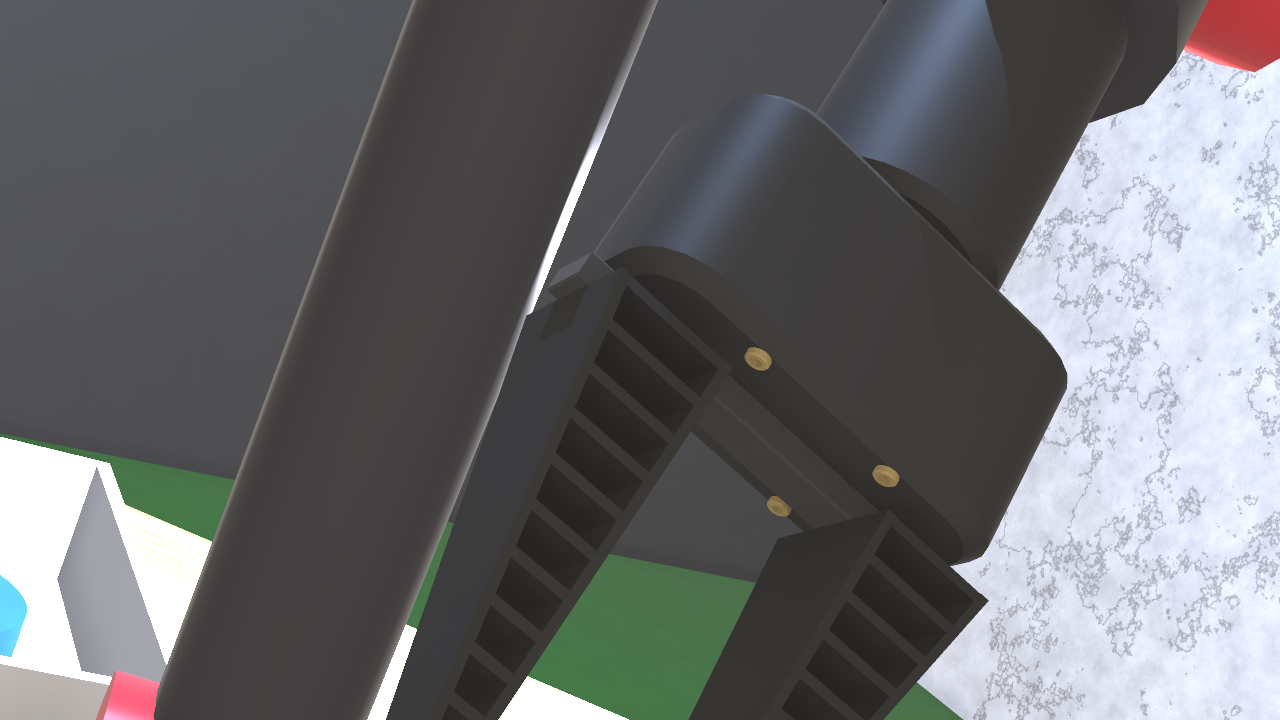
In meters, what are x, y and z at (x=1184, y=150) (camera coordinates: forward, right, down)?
(3.884, 1.034, -0.398)

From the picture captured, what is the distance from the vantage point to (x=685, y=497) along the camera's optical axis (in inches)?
167.41

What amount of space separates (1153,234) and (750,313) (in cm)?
367.0

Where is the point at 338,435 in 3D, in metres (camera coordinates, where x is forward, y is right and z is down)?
(0.654, -0.096, 0.024)

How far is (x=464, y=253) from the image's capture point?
0.637m

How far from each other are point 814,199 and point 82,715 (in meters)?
0.607

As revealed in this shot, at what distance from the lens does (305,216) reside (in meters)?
3.627

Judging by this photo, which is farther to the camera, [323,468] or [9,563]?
[9,563]

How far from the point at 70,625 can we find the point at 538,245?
0.569 meters

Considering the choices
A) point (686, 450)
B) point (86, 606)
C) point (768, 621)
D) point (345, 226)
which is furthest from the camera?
point (686, 450)

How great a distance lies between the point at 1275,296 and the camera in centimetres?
363.6

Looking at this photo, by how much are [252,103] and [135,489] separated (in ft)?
2.260

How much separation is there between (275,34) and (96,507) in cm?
245.8

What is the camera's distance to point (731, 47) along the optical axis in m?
3.929

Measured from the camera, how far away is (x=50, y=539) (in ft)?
3.815

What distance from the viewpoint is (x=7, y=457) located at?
113.9 cm

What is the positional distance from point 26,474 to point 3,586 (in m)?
0.149

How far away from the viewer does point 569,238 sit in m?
3.903

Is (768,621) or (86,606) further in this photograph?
(86,606)

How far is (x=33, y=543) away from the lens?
1160 mm

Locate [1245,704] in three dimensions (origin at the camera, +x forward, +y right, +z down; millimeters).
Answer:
(3501, 1036, 590)

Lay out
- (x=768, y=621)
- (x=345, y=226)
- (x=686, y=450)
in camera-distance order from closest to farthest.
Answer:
(x=768, y=621)
(x=345, y=226)
(x=686, y=450)

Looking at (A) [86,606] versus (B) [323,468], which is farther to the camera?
(A) [86,606]
